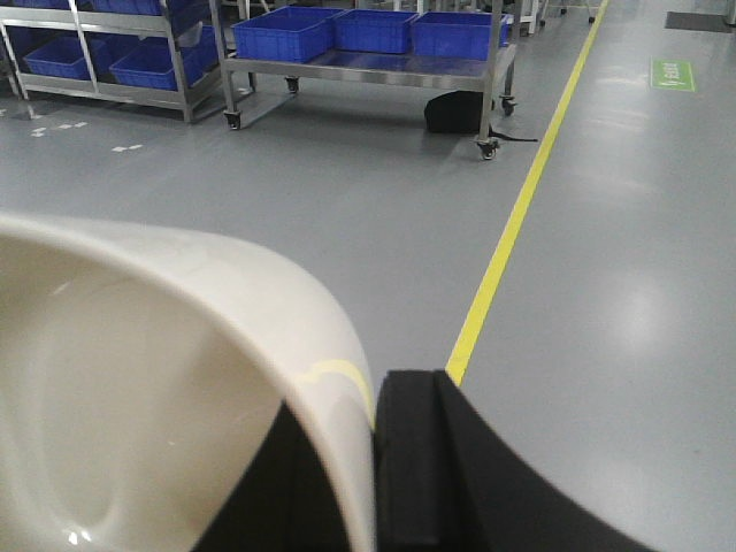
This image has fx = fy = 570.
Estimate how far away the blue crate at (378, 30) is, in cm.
303.8
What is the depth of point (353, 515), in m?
0.078
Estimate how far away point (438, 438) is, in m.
0.092
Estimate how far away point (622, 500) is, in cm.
119.1
